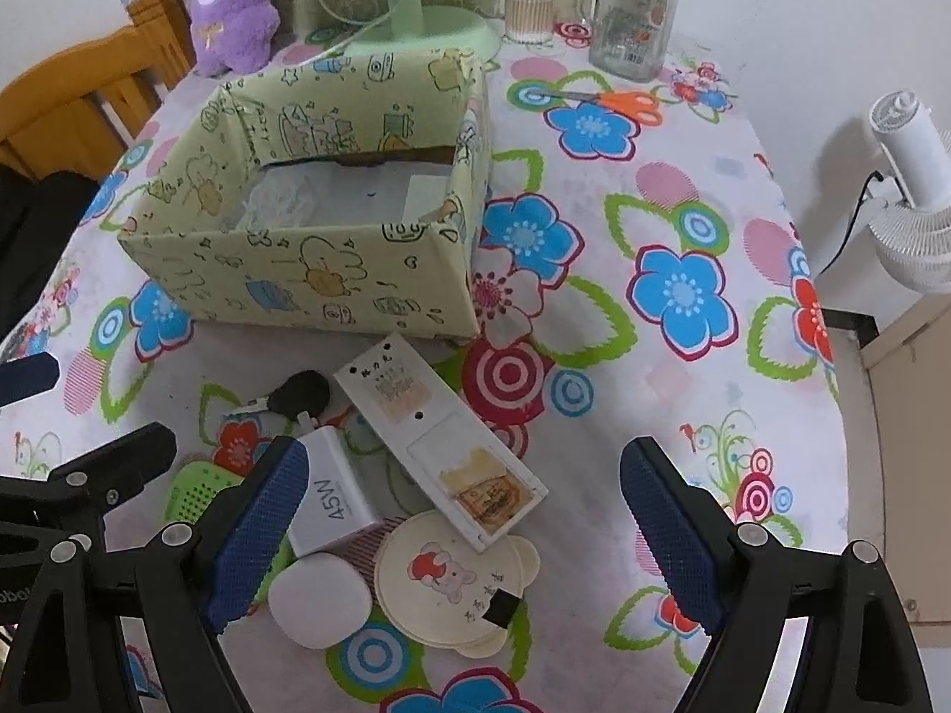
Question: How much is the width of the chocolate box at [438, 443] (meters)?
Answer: Maybe 0.044 meters.

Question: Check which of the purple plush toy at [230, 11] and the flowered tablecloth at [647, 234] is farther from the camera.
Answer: That would be the purple plush toy.

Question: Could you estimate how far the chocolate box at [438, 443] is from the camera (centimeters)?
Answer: I'd estimate 20.5 centimeters.

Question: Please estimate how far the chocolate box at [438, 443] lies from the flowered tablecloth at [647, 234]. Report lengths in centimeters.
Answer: Approximately 20.1 centimeters.

